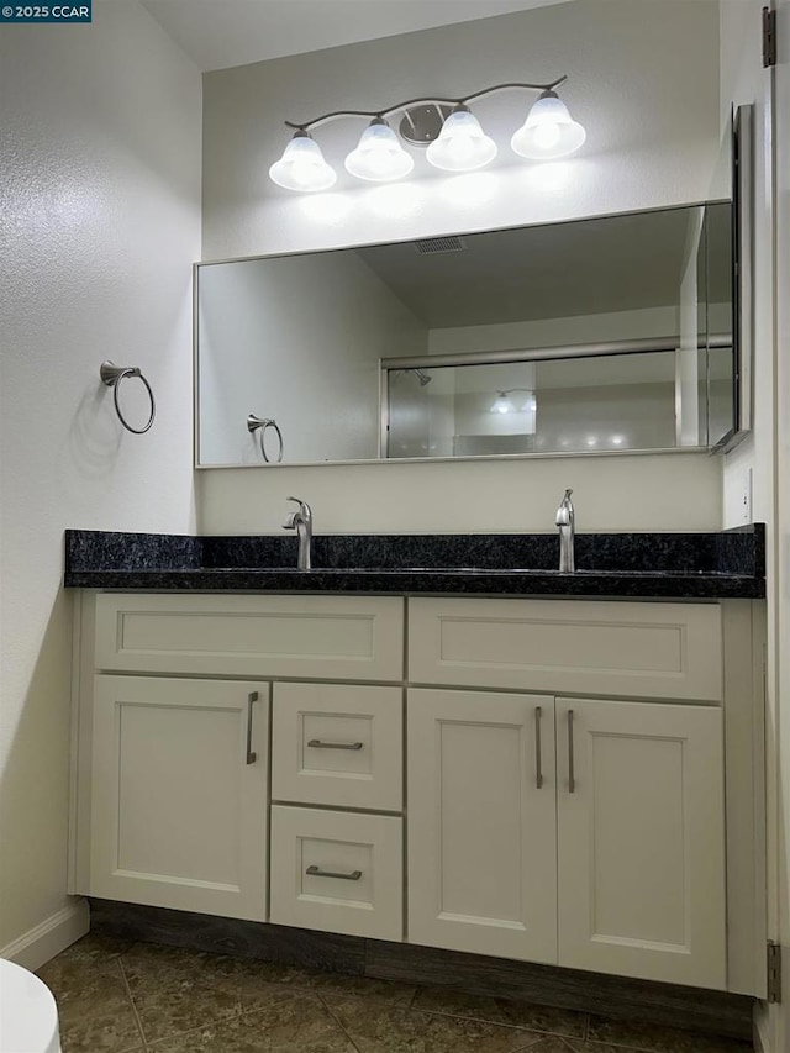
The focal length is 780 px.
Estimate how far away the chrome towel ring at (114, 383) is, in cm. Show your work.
Opposite edges: (109, 362), (143, 435)
True size ≈ 21.3 cm
Size in the image = √((143 - 109)² + (435 - 362)²) = 81 px
Distance = focal length · true size / size in the image = 780 · 21.3 / 81 = 205.1 cm
